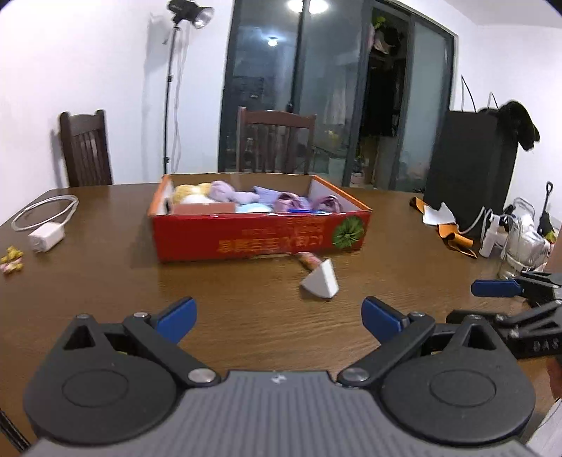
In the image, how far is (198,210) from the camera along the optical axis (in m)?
0.37

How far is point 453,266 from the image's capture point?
41.2cm

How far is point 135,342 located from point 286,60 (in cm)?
227.5

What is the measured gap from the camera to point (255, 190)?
0.52 metres

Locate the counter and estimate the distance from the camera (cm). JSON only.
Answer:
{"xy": [105, 281], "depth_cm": 28.0}

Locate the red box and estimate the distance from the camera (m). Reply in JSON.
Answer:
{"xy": [260, 236], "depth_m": 0.357}

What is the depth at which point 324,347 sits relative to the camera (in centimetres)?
24.1

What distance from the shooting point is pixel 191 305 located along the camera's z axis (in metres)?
0.13

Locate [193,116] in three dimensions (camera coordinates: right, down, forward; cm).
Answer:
(-64.5, -87.5, 172.8)

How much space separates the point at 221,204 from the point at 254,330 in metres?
0.21

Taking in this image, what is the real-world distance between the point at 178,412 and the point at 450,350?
0.251 ft

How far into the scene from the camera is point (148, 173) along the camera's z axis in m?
1.81

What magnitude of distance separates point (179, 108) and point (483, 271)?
77.64 inches

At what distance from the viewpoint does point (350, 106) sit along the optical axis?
2.10m

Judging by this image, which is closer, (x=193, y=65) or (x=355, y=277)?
(x=355, y=277)

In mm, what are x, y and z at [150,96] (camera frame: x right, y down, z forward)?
(-950, -1007, 1555)

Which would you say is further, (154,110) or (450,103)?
(450,103)

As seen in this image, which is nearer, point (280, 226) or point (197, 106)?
point (280, 226)

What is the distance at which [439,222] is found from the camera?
611 millimetres
